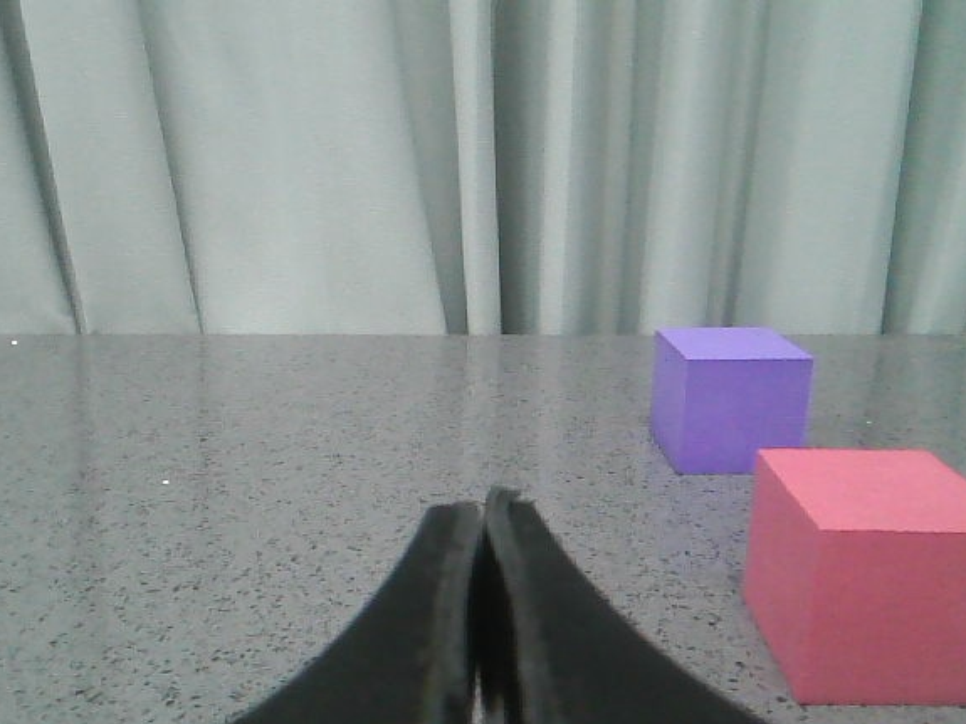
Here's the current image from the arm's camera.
* **the pink-red block at 882,558 distance from the purple cube at 729,385:** 0.166 m
* **the purple cube aperture needed:** 0.081 m
* **the purple cube or the pink-red block in front:** the pink-red block
